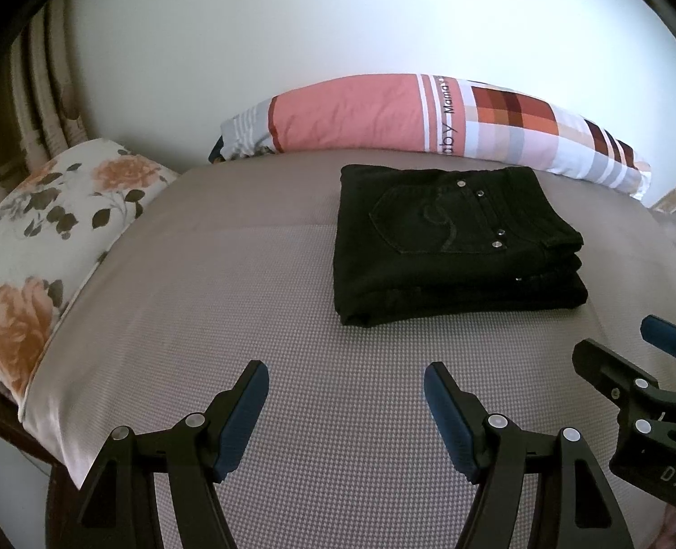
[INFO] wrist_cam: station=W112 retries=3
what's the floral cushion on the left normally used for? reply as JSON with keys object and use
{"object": "floral cushion", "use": "resting or supporting the head or body"}
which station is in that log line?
Station W112
Figure out the depth difference between the grey bedsheet seen at 209,280 and the closer black pants seen at 456,244
Roughly 4 cm
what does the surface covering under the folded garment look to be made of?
It looks like a woven fabric with a fine textured pattern.
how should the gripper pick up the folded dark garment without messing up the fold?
Grip all the folded layers together and lift slowly, keeping it level.
